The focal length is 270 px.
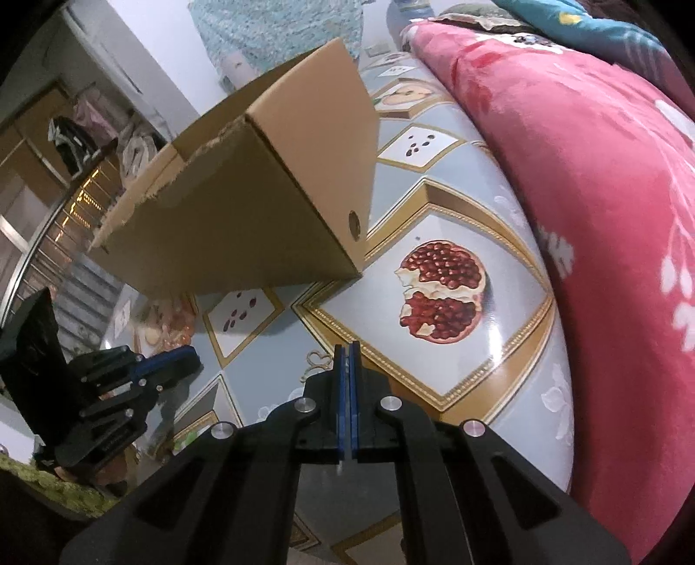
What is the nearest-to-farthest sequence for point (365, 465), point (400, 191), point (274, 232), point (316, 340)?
1. point (365, 465)
2. point (274, 232)
3. point (316, 340)
4. point (400, 191)

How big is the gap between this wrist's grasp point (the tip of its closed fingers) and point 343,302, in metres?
0.044

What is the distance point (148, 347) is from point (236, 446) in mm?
271

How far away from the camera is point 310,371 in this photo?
5.85 inches

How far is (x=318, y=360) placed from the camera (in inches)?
5.90

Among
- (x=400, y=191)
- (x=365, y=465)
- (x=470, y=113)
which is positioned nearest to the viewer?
(x=365, y=465)

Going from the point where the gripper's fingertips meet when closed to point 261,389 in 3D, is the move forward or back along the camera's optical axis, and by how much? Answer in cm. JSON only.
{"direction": "forward", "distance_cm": 2.7}

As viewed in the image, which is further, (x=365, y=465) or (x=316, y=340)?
(x=316, y=340)

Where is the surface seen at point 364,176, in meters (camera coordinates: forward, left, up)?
(0.188, -0.015, 0.084)

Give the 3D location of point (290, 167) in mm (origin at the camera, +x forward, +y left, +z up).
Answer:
(99, 22, 49)

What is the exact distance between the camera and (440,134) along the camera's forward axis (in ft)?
0.675

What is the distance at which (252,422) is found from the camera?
14.5 cm

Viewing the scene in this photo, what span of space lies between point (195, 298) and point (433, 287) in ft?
0.719

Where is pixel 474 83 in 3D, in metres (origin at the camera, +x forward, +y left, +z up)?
(0.228, -0.160, 0.254)

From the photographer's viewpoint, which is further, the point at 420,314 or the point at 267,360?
the point at 267,360

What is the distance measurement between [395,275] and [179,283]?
0.194 metres

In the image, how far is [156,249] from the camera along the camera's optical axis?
0.163m

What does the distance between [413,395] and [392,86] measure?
0.404 meters

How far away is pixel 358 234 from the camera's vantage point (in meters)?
0.164

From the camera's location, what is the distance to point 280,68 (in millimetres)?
213

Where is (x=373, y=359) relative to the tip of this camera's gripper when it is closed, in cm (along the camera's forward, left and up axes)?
(0.7, -1.4, 0.0)

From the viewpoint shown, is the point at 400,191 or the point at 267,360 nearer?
the point at 267,360

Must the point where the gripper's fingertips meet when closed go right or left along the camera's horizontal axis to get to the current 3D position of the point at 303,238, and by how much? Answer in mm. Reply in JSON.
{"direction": "left", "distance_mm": 22}

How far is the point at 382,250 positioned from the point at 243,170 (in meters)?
0.100

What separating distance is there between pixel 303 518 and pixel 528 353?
0.473 ft

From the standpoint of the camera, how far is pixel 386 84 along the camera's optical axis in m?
0.325

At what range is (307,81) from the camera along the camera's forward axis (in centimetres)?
11.5
